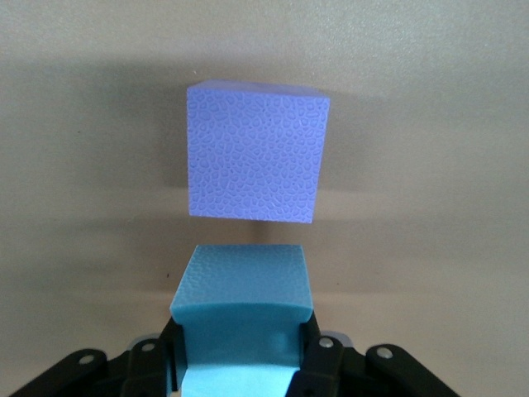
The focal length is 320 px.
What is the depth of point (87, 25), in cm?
17.2
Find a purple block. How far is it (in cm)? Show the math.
Position in the image: (256, 134)
Endpoints: (187, 146), (321, 155)
Apparent span = √((321 − 187)² + (155 − 146)²) = 134 px
Actual span ≈ 5.8 cm
Depth = focal length × actual span ÷ apparent span = 320 × 5.8 ÷ 134 = 13.9 cm
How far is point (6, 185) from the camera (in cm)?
21.2
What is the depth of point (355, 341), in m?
0.269
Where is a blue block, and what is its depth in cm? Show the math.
Position in the image: (241, 303)
Endpoints: (175, 320), (306, 320)
Apparent span = 306 − 175 = 131 px
Actual span ≈ 5.4 cm
Depth = focal length × actual span ÷ apparent span = 320 × 5.4 ÷ 131 = 13.2 cm
